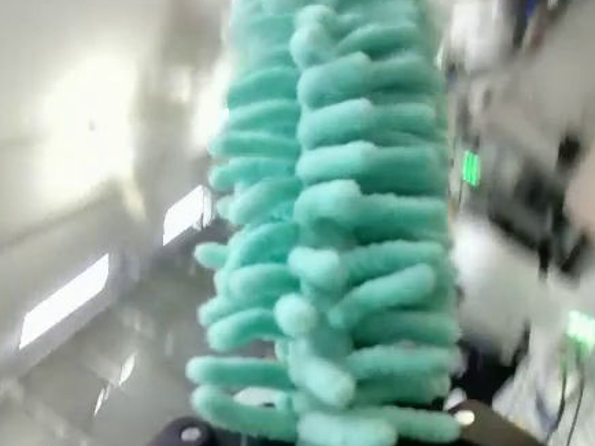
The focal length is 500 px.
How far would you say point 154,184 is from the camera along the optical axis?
3517 mm

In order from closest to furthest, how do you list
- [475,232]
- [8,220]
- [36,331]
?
1. [475,232]
2. [8,220]
3. [36,331]

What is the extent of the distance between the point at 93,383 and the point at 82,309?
1.919 feet

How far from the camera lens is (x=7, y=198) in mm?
2014

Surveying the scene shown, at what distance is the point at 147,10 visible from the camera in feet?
7.374

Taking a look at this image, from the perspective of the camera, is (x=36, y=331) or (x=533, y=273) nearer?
(x=533, y=273)

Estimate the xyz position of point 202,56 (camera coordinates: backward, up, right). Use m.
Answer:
(-3.118, 1.106, -0.629)

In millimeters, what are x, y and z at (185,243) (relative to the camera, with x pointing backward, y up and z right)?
(-4686, -202, -1079)

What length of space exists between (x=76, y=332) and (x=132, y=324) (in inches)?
17.95

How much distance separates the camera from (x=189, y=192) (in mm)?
4225

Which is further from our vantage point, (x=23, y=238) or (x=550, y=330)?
(x=23, y=238)

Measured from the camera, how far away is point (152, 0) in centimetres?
224.2

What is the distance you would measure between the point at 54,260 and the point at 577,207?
269.1 cm

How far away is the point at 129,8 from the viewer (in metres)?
2.113

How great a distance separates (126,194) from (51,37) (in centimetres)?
153.2

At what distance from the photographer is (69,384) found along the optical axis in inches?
108.26

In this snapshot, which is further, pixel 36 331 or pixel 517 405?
pixel 36 331

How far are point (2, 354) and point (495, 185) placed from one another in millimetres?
2959

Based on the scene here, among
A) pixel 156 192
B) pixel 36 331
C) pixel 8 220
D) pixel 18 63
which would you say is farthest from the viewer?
pixel 156 192

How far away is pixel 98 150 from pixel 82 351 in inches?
54.91

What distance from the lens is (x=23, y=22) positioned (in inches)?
60.73

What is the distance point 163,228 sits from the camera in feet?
13.285

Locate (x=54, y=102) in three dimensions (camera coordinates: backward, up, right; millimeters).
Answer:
(-1986, 541, -1091)
